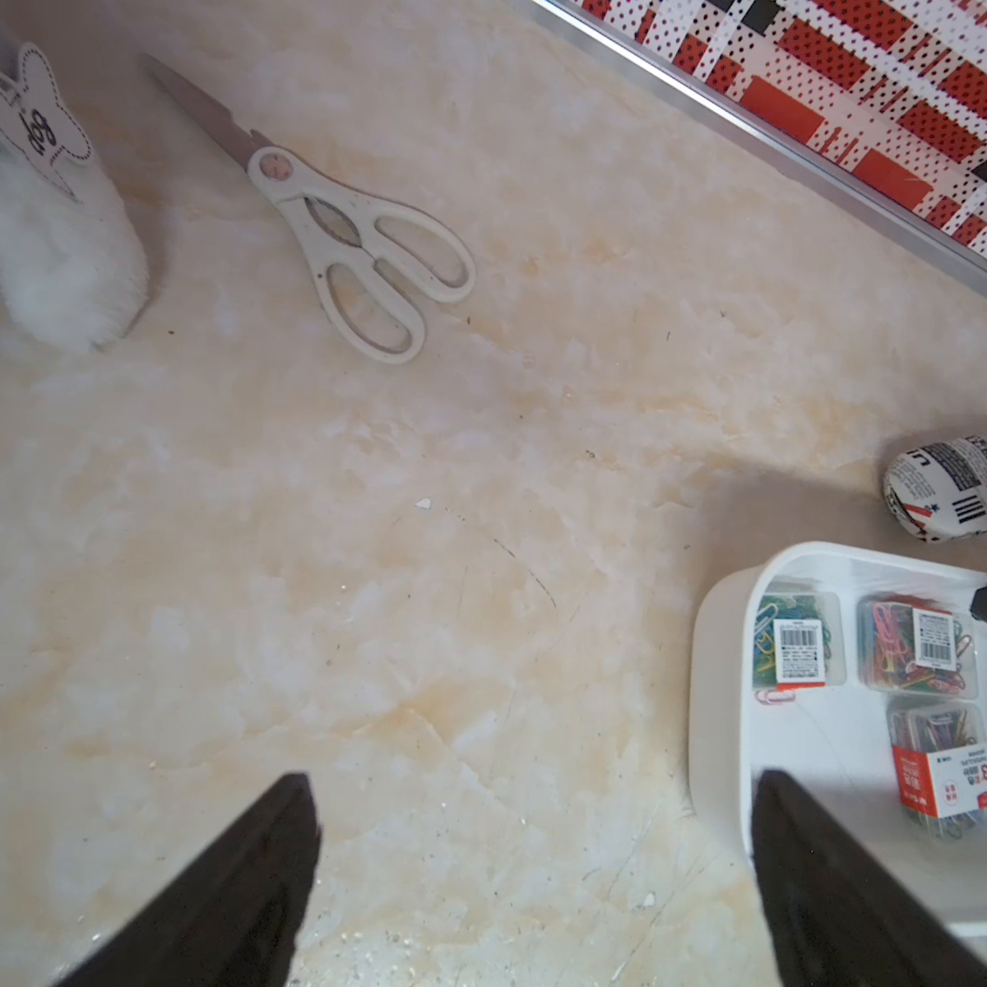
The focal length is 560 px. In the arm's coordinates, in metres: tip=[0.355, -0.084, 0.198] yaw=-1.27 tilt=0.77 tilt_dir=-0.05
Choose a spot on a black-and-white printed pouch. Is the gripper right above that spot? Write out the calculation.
Black-and-white printed pouch: at (972, 487)
Spot straight below the gripper: (407, 694)
Offset right in the picture ≈ 0.350 m
Offset up in the picture ≈ 0.111 m
Picture right, in the arm's axes = (cos(yaw), sin(yaw)) = (cos(-1.27), sin(-1.27)) = (0.296, -0.955)
Picture up, in the arm's axes = (-sin(yaw), cos(yaw)) = (0.955, 0.296)
Move = offset right × picture right + offset up × picture up = 0.350 × (0.296, -0.955) + 0.111 × (0.955, 0.296) = (0.210, -0.301) m
New position = tip + move = (0.355, -0.084) + (0.210, -0.301) = (0.565, -0.385) m
Distance to move = √(0.210² + (-0.301)²) = 0.367 m
Lined up (within 0.02 m)? 0.367 ≥ 0.02, so no
